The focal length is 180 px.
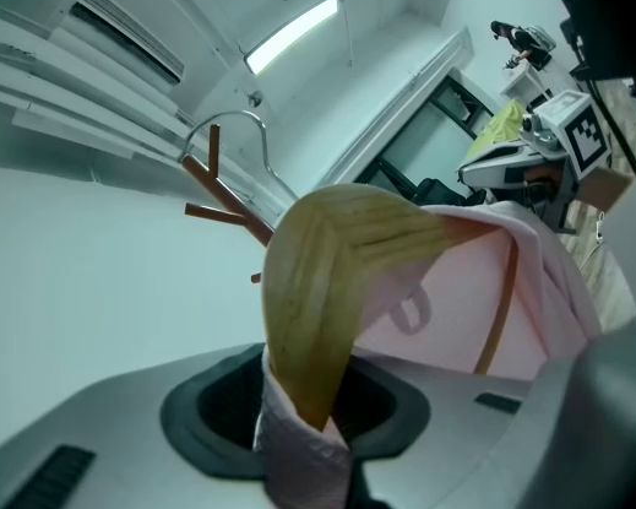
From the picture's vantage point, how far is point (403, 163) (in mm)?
2225

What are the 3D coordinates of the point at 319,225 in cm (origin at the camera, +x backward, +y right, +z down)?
(-8.4, 0.1, -1.4)

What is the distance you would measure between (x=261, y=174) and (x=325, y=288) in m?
2.231

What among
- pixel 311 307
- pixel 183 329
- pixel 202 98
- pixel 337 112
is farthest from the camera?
pixel 337 112

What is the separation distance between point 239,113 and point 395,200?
2.002 m

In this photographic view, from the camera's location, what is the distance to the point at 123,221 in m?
0.571

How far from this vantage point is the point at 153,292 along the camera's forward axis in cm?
50.8

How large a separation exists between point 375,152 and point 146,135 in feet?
7.677

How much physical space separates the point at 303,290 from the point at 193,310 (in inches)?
29.62

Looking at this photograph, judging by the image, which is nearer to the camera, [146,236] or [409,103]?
[146,236]

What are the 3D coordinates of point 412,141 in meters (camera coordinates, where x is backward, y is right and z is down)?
(-2.189, 1.309, -1.505)

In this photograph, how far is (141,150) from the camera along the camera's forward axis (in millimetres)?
721

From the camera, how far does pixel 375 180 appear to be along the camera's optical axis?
7.687 ft

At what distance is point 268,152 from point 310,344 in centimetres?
235.6

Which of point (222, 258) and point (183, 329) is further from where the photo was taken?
point (222, 258)

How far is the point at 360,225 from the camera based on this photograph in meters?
0.091

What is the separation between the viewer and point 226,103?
4.198 feet

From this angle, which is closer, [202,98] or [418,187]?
[202,98]

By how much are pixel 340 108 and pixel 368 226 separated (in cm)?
246.5

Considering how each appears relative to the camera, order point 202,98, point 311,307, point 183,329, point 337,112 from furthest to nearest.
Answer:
point 337,112 > point 202,98 > point 183,329 > point 311,307

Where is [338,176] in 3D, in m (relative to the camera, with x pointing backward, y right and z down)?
(-2.099, 0.259, -0.923)

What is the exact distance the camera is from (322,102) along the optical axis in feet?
6.156

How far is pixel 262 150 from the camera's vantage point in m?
1.945
